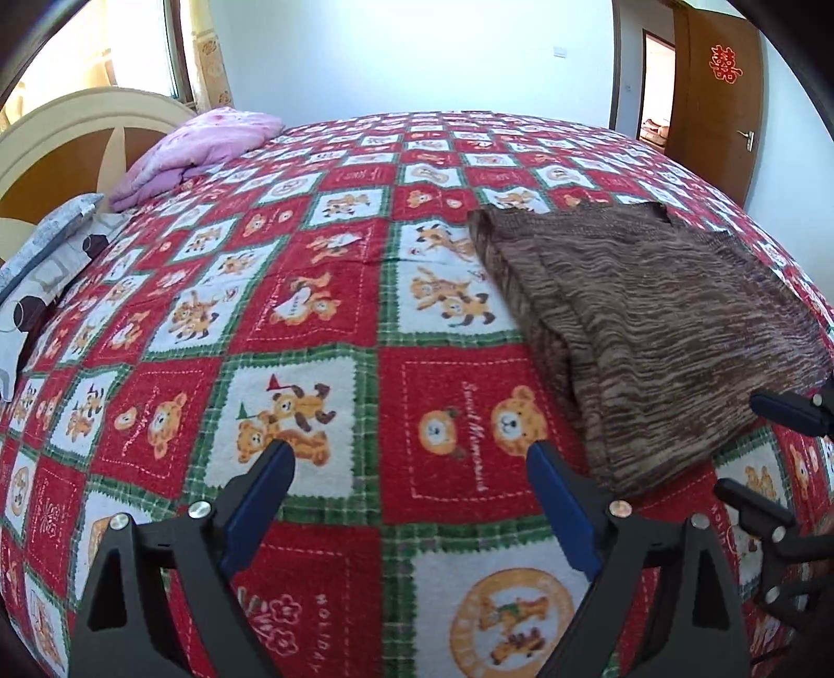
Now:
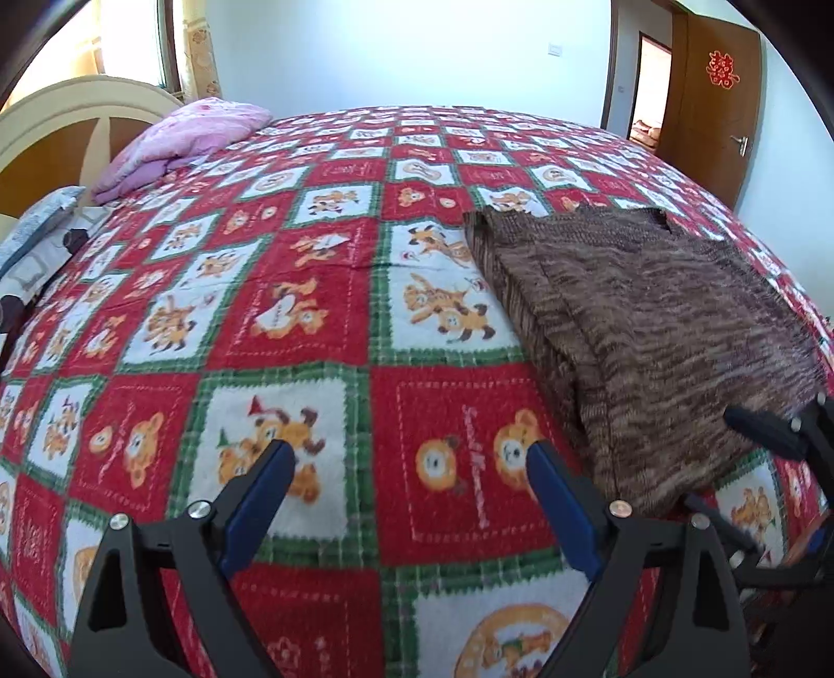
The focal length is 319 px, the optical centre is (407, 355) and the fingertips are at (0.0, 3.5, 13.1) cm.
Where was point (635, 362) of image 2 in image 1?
[626, 341]
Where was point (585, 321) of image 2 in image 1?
[578, 304]
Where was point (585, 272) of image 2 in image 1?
[581, 261]
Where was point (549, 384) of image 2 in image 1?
[543, 360]
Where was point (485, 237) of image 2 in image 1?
[488, 233]
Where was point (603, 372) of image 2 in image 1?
[595, 349]
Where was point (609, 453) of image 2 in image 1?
[600, 422]
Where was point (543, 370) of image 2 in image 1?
[538, 348]
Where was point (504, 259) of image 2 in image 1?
[504, 251]
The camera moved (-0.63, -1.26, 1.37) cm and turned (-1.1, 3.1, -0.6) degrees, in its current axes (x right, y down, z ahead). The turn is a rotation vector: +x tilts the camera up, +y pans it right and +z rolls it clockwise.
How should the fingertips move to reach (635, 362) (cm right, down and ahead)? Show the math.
In image 1: (626, 341)
Lens distortion: too large to triangulate
Depth ≈ 13.5 cm
Right of the camera ≈ 11.8 cm
Down from the camera ≈ 0.4 cm
Offset = (right, down, depth) - fingertips = (11.8, 0.4, 13.5) - (0.0, 3.5, 13.1) = (11.8, -3.1, 0.4) cm
Between the fingers? no
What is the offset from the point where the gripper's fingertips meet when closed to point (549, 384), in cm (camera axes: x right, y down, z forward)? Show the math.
In image 1: (543, 360)
Lens distortion: small
With the camera's turn undone = (543, 360) rotated by (1.1, -3.1, 0.6) degrees = (523, 355)
Parallax in y = 355 - 384 = -29 px
Pixels from centre = 355 - 355 = 0 px
Depth = (focal length × move down - pixels from centre × move ahead) / parallax = (319 × (-1.26) - 0 × 1.37) / (-29) = (-401.94 - 0) / (-29) = -401.94 / (-29) = 13.9 cm
Right of the camera ≈ 6.6 cm
Down from the camera ≈ 1.4 cm
Offset = (right, down, depth) - fingertips = (6.6, 1.4, 13.9) - (0.0, 3.5, 13.1) = (6.6, -2.1, 0.8) cm
Between the fingers? no
